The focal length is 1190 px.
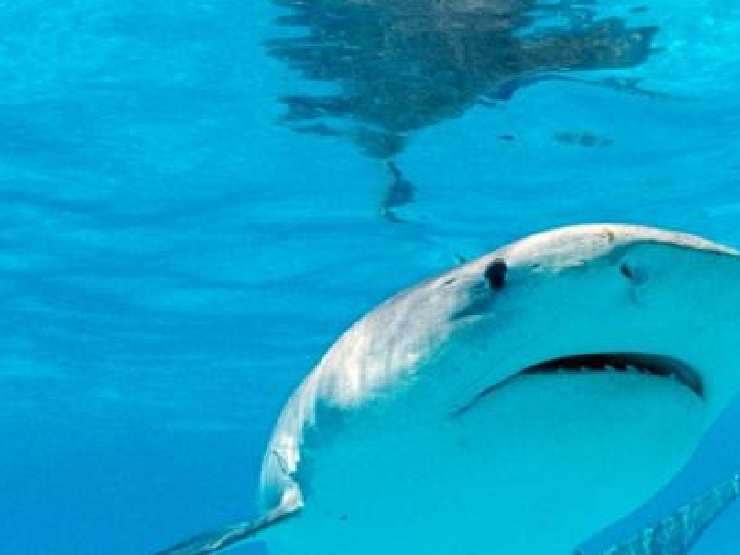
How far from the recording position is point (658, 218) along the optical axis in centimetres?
2259

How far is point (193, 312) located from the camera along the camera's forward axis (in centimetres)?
3059

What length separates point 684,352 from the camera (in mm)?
3210

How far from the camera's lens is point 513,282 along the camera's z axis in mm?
3088

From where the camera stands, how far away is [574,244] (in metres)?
2.92

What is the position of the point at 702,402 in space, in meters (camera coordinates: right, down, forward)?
(1.01, 0.38, 3.50)

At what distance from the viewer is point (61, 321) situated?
3103 cm

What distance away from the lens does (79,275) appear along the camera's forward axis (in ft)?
84.8

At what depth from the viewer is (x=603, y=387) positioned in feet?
11.1

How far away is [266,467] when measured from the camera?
20.3ft

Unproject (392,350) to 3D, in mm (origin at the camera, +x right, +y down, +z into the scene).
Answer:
(79, 237, 3836)

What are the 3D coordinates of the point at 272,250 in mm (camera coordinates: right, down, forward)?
(-1859, -512, 24130)
